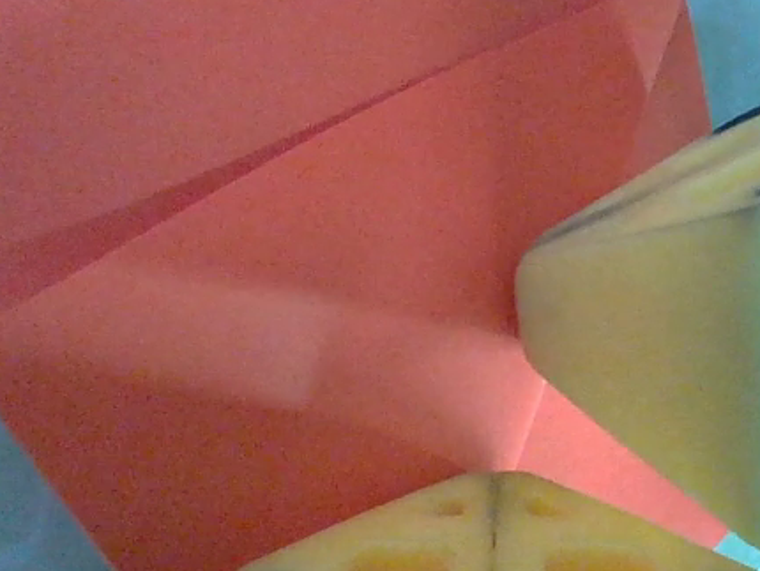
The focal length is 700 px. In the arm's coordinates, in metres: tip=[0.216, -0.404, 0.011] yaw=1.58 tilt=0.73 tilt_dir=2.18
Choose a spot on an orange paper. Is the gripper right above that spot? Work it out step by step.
Orange paper: pixel (264, 133)
Spot straight below the gripper: (494, 465)
Gap right in the picture ≈ -0.031 m
Gap up in the picture ≈ 0.044 m
Picture right, in the arm's axes = (cos(yaw), sin(yaw)) = (cos(1.58), sin(1.58)) = (-0.009, 1.000)
Picture up, in the arm's axes = (-sin(yaw), cos(yaw)) = (-1.000, -0.009)
Move = gap right × picture right + gap up × picture up = -0.031 × (-0.009, 1.000) + 0.044 × (-1.000, -0.009) = (-0.044, -0.031) m
Goal = tip + move = (0.216, -0.404) + (-0.044, -0.031) = (0.172, -0.435) m
Distance to move = √((-0.044)² + (-0.031)²) = 0.054 m
Lined up (within 0.02 m)? 0.054 ≥ 0.02, so no
